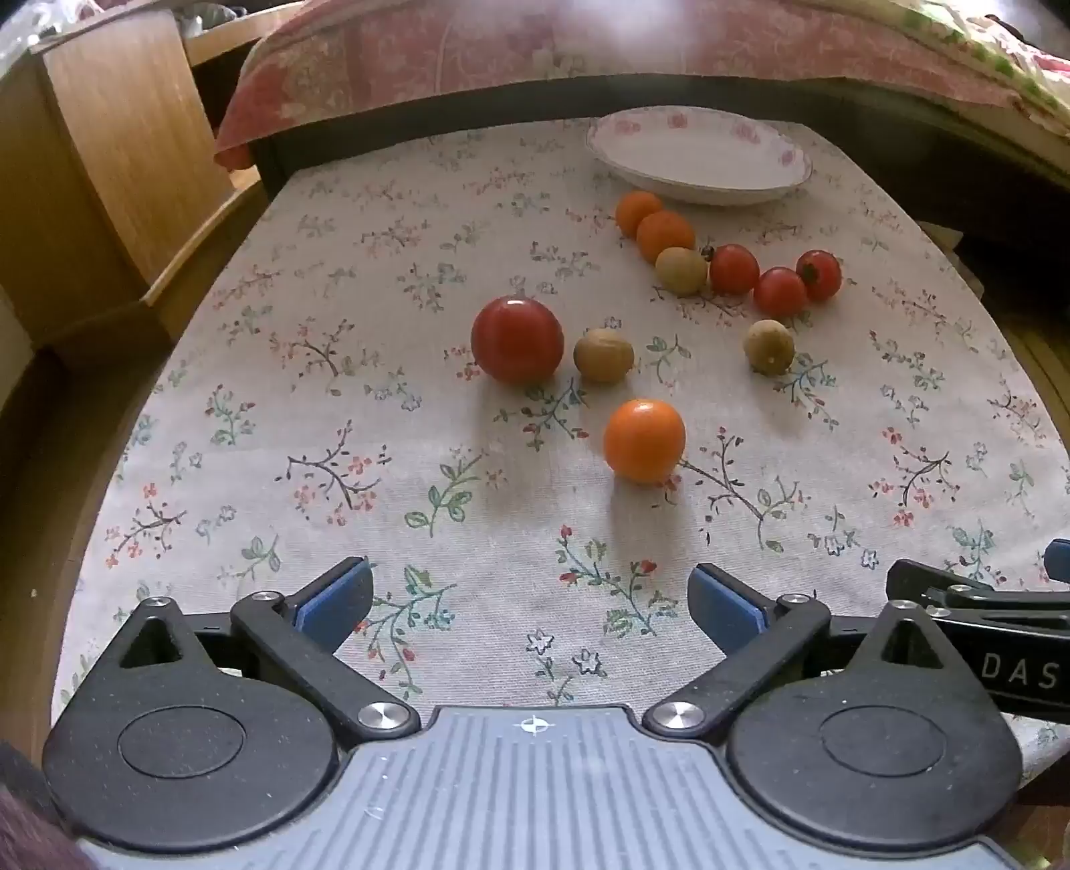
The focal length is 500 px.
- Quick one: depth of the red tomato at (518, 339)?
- approx. 214 millimetres
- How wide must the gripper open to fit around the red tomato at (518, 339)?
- approx. 42 millimetres
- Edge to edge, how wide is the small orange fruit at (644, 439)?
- approx. 33 millimetres
